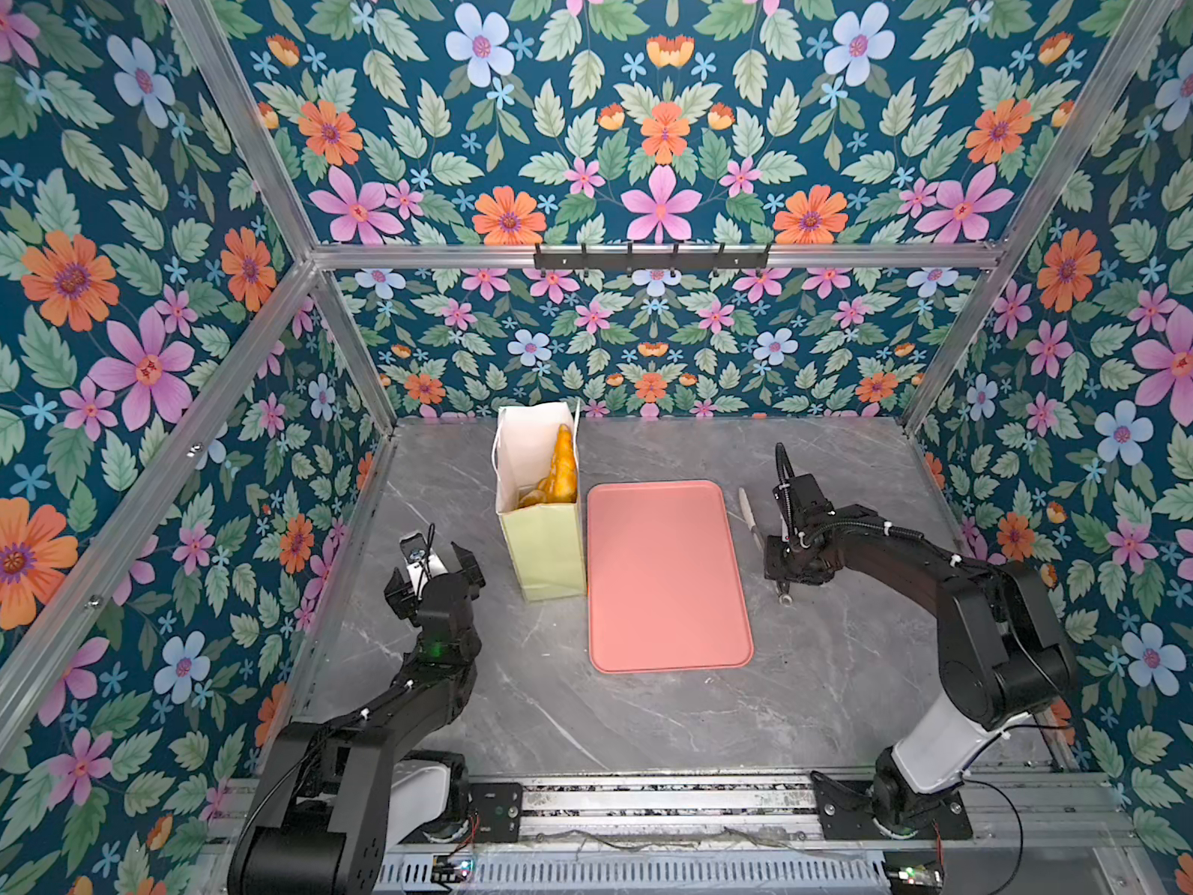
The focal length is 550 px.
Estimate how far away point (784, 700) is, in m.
0.861
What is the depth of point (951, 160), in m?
0.838
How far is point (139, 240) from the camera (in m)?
0.646
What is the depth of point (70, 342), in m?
0.567
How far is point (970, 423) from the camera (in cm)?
107.4
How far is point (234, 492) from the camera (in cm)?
80.5
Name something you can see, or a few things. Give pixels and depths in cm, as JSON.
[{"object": "long braided bread", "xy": [560, 485], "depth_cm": 89.3}, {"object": "white and green paper bag", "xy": [545, 543], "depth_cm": 83.4}, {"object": "black hook rail", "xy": [583, 261], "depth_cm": 94.0}, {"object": "pink silicone tray", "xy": [666, 587], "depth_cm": 97.2}]
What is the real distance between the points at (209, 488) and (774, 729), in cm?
88.6
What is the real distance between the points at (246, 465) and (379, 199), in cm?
46.8
